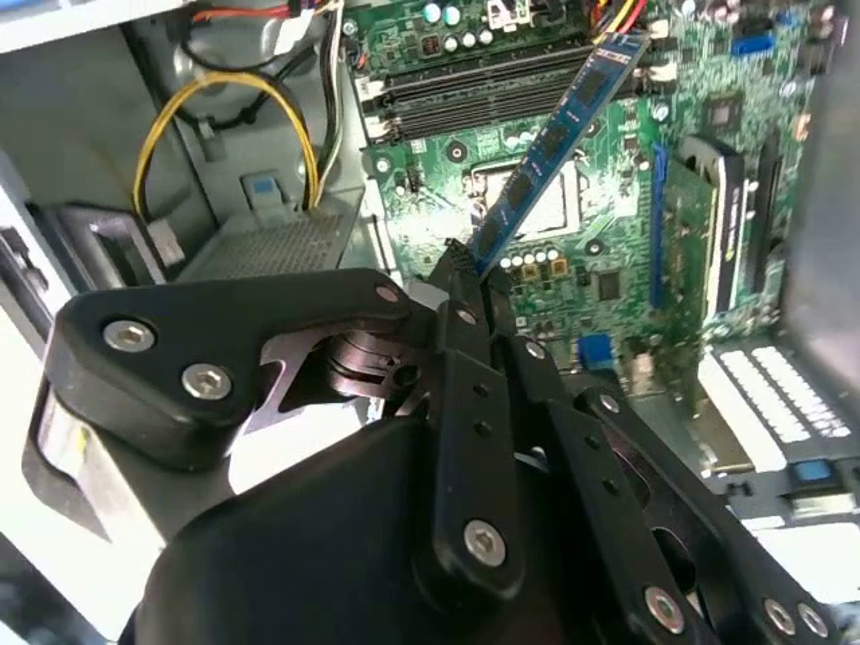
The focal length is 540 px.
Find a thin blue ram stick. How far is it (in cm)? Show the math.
Position in the image: (613, 59)
Edges: (474, 255), (630, 35)
Apparent span = sqrt((630 - 474)^2 + (255 - 35)^2) = 270 px
Physical span: about 7.2 cm
Depth = focal length * physical span / apparent span = 540 * 7.2 / 270 = 14.4 cm
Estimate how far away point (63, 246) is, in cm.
18.0
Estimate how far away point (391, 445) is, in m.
0.081
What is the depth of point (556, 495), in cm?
8.5
